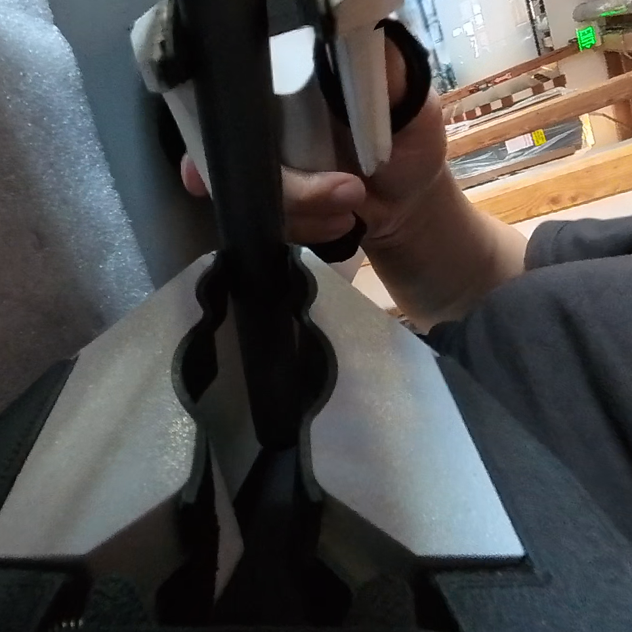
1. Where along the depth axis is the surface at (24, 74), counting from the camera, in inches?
5.0in
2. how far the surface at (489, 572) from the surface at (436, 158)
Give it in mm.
203mm
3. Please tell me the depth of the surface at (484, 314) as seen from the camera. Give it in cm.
27.7cm
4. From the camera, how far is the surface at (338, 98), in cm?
18.4cm
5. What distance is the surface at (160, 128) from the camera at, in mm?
187mm
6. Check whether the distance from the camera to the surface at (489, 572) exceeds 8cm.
nope
